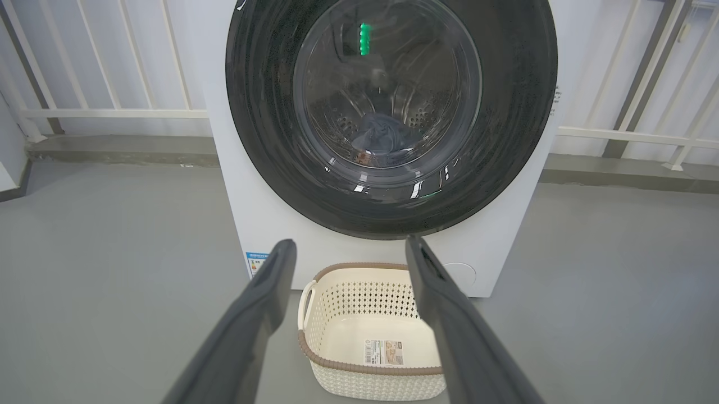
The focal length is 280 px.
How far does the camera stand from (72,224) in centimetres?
85.9

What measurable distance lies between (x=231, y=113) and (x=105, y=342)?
0.532m

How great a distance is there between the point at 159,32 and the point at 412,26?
117.1 cm

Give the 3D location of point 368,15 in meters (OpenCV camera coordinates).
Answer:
(0.016, -0.256, 0.379)

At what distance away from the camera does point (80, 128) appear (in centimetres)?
132.7

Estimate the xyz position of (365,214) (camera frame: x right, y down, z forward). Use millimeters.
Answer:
(14, 31, 486)

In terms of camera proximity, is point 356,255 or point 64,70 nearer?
point 356,255

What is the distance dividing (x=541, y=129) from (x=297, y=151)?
0.371m

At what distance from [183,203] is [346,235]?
742 mm

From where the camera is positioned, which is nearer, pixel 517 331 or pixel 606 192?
pixel 517 331

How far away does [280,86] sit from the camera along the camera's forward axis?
1.362 ft

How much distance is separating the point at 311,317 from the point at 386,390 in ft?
0.543

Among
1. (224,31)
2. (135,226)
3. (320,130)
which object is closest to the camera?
(224,31)

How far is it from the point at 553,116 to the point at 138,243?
3.449 feet

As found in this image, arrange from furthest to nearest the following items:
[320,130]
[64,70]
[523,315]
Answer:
1. [64,70]
2. [523,315]
3. [320,130]

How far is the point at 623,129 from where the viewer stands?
1.218 metres

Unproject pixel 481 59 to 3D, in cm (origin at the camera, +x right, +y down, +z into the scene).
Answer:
(16.9, -18.9, 36.8)

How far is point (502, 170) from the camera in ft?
1.398

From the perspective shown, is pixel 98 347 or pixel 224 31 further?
pixel 98 347

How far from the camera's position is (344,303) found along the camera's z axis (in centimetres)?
59.0

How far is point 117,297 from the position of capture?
0.627 metres

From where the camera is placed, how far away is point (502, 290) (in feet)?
2.216

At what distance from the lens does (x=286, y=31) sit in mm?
376
